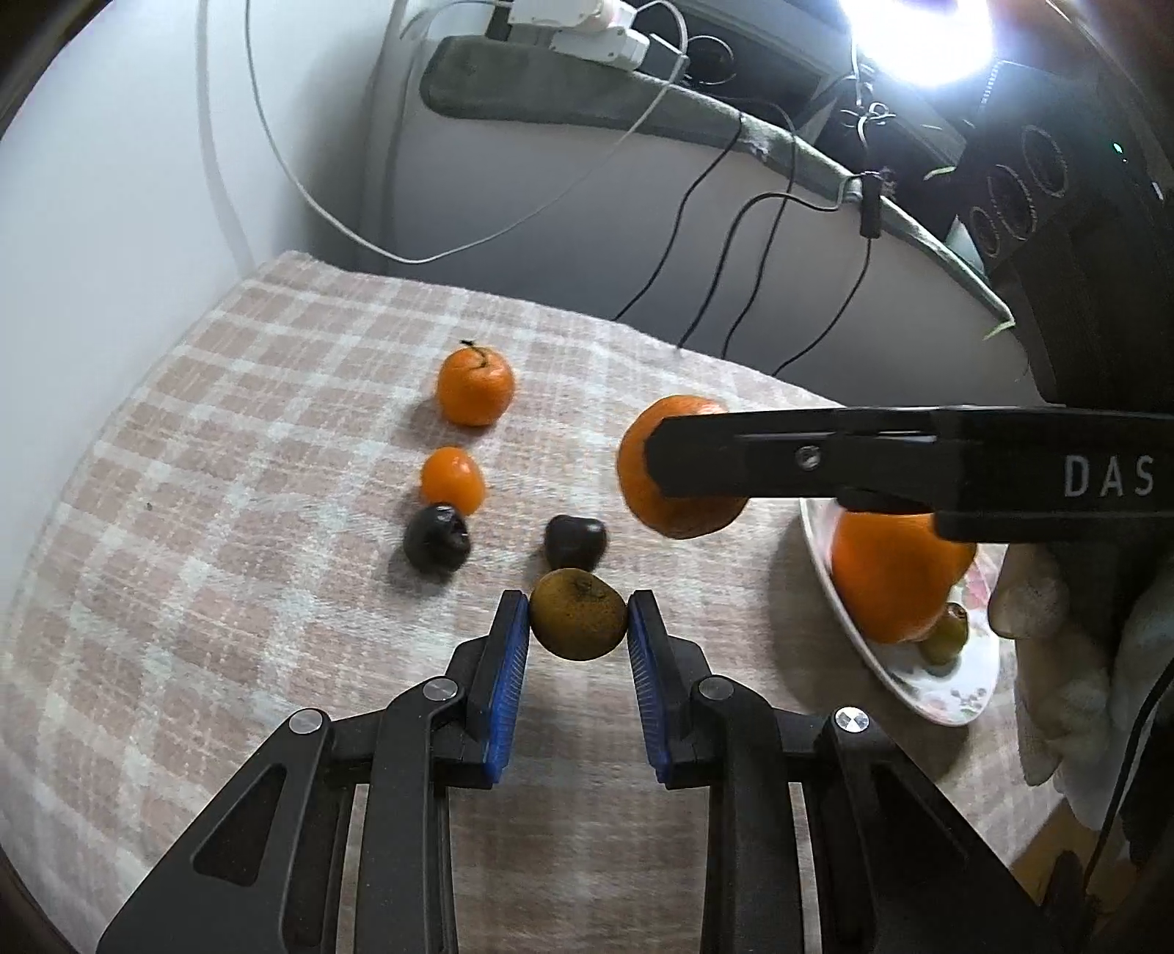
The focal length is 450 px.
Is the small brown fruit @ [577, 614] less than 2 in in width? Yes.
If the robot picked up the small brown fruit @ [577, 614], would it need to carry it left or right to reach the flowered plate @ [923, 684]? Right.
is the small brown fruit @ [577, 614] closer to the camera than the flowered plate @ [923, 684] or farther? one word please Closer.
